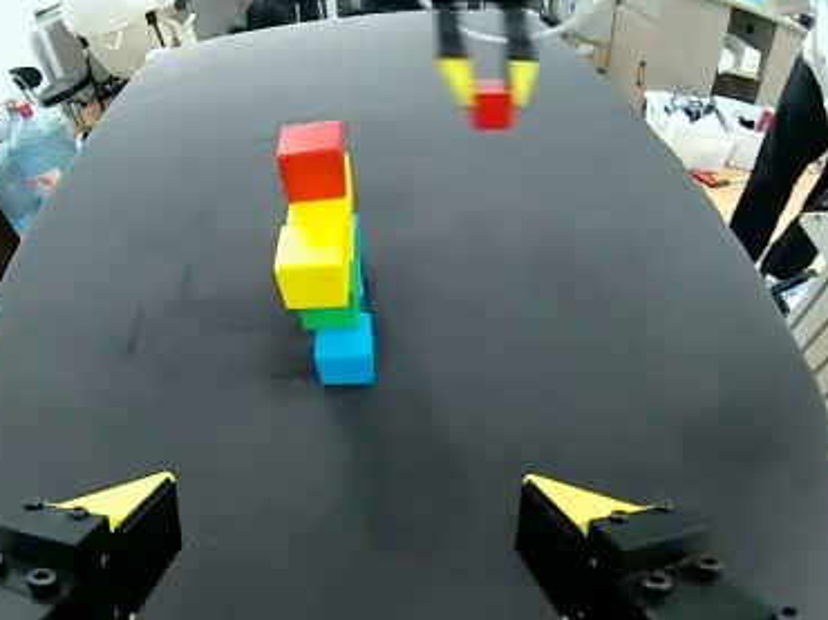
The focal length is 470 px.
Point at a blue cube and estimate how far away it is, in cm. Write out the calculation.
Pixel: (341, 350)
Edges: (314, 349), (372, 349)
Span in the image = 372 - 314 = 58 px
Actual span ≈ 3.1 cm
Depth = focal length × actual span / span in the image = 470 × 3.1 / 58 = 25.1 cm
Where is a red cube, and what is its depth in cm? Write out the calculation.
Pixel: (312, 148)
Edges: (278, 163), (343, 159)
Span in the image = √((343 - 278)² + (163 - 159)²) = 65 px
Actual span ≈ 3.1 cm
Depth = focal length × actual span / span in the image = 470 × 3.1 / 65 = 22.4 cm
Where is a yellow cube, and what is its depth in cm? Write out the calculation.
Pixel: (312, 271)
Edges: (273, 267), (349, 264)
Span in the image = √((349 - 273)² + (267 - 264)²) = 76 px
Actual span ≈ 3.4 cm
Depth = focal length × actual span / span in the image = 470 × 3.4 / 76 = 21.0 cm
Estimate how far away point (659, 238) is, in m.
0.316
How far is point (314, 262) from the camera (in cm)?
20.8
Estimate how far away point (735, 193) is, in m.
1.443
